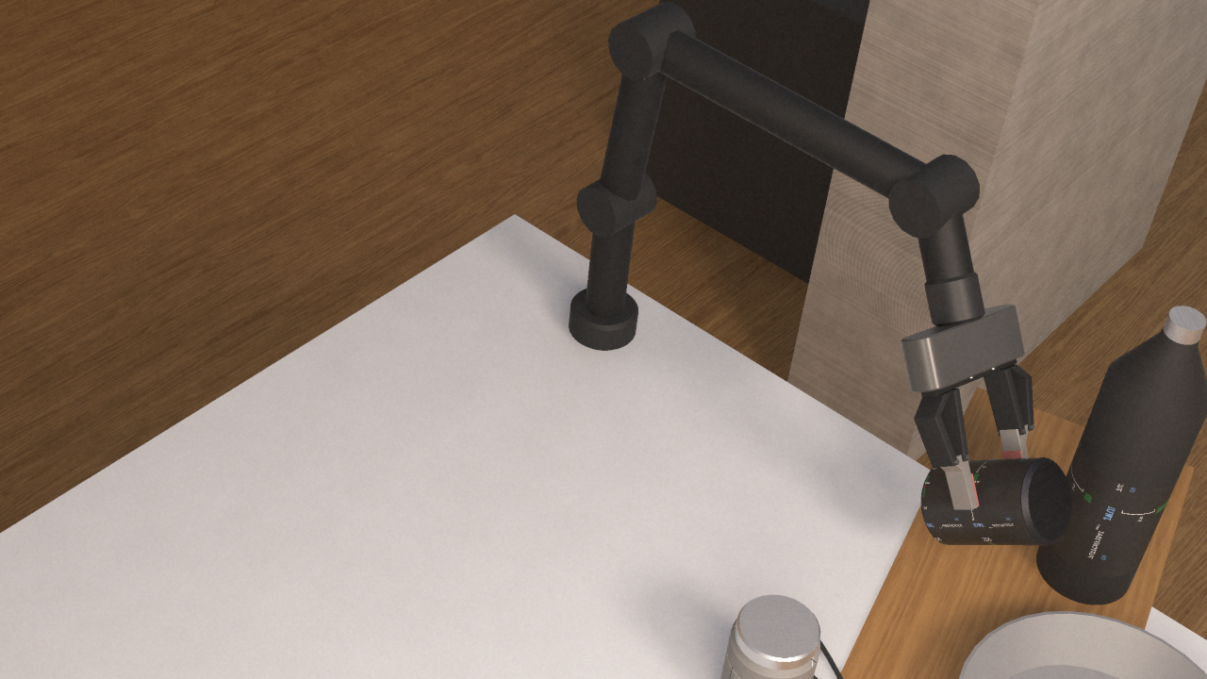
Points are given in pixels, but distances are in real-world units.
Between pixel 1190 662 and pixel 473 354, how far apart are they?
2.430ft

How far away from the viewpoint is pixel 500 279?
183.2 centimetres

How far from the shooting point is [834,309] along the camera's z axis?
2.841 m

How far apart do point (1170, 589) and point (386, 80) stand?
1919mm

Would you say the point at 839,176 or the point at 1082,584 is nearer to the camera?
the point at 1082,584

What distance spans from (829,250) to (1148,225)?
959mm

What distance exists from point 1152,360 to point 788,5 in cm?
170.7

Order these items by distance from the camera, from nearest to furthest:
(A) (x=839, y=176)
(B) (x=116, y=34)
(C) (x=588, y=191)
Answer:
(C) (x=588, y=191), (A) (x=839, y=176), (B) (x=116, y=34)

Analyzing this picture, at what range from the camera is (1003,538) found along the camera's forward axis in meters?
1.453

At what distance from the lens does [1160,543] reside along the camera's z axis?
5.327ft

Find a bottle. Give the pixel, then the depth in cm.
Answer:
(1130,462), 144.1 cm

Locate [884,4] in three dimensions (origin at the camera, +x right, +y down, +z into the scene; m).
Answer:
(0.407, -0.486, 2.479)

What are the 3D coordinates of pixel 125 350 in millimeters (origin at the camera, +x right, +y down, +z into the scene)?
(-837, 19, 2996)

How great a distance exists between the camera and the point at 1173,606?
276.2 cm

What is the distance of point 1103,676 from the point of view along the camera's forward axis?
1494 millimetres

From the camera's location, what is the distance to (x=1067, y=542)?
5.023 feet

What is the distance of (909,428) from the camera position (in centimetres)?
285.8

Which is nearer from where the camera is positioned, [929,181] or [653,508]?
[929,181]
